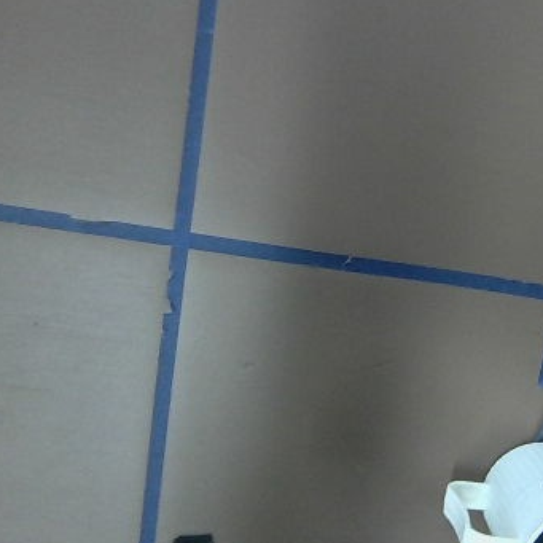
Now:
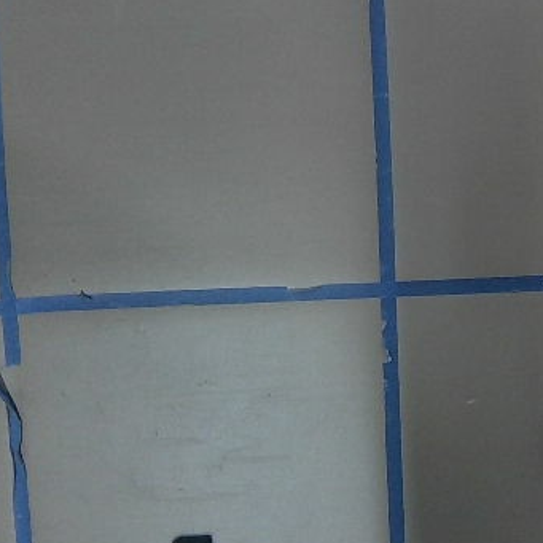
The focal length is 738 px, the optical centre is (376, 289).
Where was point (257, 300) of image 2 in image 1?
[36, 223]
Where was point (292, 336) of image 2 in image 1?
[70, 269]
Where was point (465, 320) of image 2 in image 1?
[257, 285]
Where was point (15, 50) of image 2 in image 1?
out of view
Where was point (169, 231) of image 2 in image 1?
out of view
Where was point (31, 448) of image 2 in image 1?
out of view
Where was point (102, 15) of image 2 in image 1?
out of view
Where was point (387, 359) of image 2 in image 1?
[169, 310]
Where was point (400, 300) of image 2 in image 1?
[192, 252]
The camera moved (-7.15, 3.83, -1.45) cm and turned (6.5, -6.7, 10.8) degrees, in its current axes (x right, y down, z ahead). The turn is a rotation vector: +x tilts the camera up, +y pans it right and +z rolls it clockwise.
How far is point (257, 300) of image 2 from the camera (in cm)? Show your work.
Match in image 1: (36, 223)
Lens distortion: small
Corrected for the turn = (36, 223) rotated by (-6.5, 6.7, -10.8) degrees = (137, 362)
Shift in x = 137 - 257 = -120 px
Pixels from centre = 137 - 376 = -239 px
Depth = (focal length * move right - pixels from centre * move ahead) / shift = (738 * (-7.15) - (-239) * (-1.45)) / (-120) = (-5276.7 - 346.55) / (-120) = -5623.25 / (-120) = 46.9 cm
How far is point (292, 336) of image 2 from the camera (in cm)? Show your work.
Match in image 1: (70, 269)
Lens distortion: small
Corrected for the turn = (70, 269) rotated by (-6.5, 6.7, -10.8) degrees = (174, 400)
Shift in x = 174 - 292 = -118 px
Pixels from centre = 174 - 376 = -202 px
Depth = (focal length * move right - pixels from centre * move ahead) / shift = (738 * (-7.15) - (-202) * (-1.45)) / (-118) = (-5276.7 - 292.9) / (-118) = -5569.6 / (-118) = 47.2 cm
